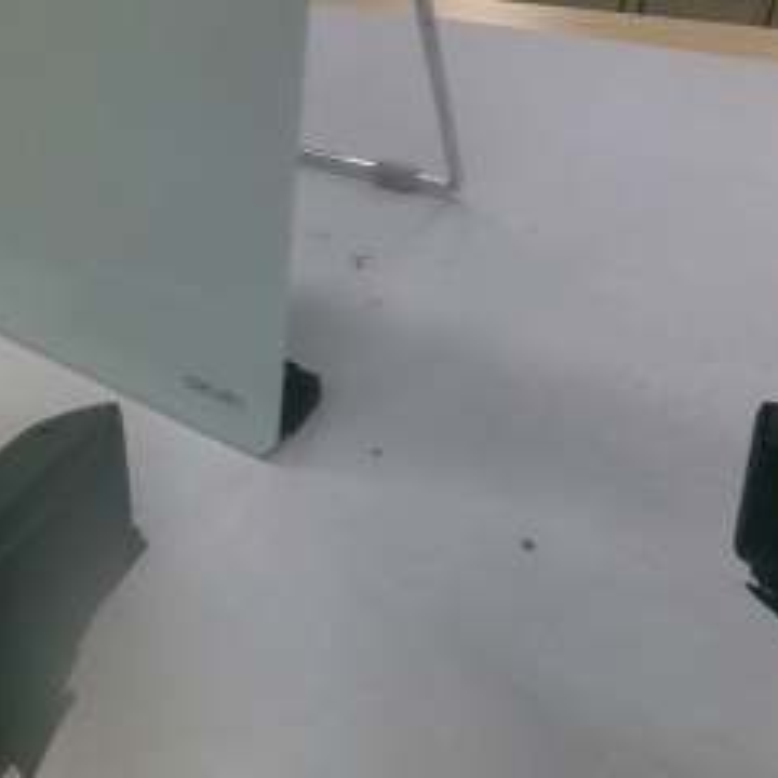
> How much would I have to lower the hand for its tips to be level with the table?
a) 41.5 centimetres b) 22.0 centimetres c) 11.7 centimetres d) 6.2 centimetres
d
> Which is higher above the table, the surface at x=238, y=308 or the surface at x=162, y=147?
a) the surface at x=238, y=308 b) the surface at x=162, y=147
b
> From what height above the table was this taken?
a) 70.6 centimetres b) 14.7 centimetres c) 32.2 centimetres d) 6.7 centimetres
b
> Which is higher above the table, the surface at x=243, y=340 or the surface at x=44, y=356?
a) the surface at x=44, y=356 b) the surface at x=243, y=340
b
